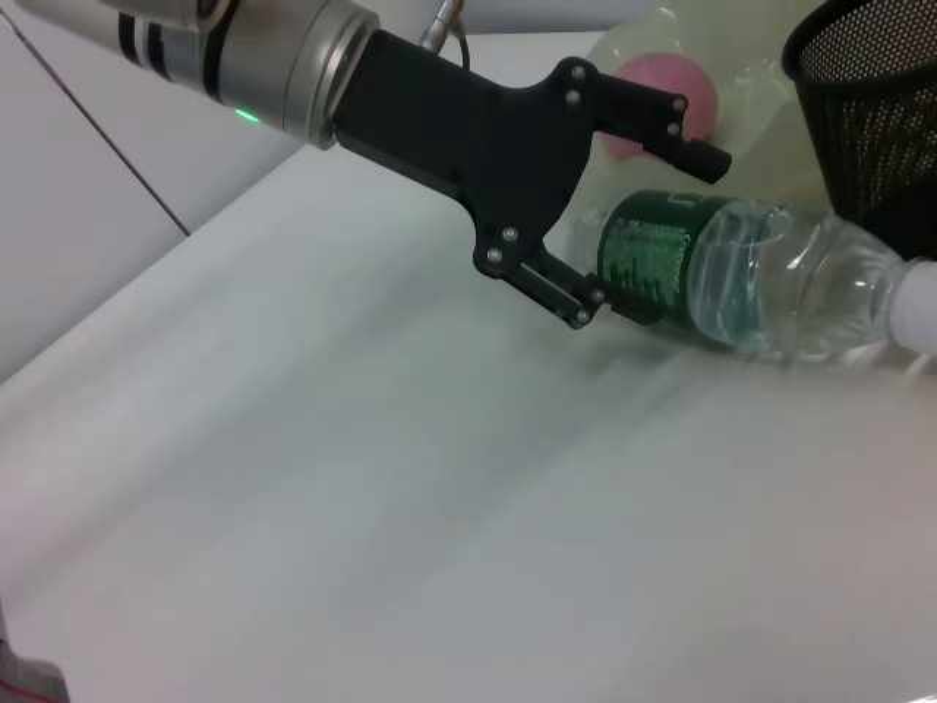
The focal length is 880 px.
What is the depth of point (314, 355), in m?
0.566
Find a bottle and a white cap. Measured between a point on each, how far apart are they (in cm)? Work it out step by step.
Bottle: at (759, 277), depth ≈ 33.5 cm
White cap: at (912, 315), depth ≈ 30.0 cm
Offset across the image ≈ 4.3 cm
Depth offset = 33.5 - 30.0 = 3.5 cm
Total distance = sqrt(offset across the image^2 + depth offset^2) = sqrt(4.3^2 + 3.5^2) = 5.5 cm
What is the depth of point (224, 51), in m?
0.312
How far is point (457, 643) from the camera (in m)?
0.341
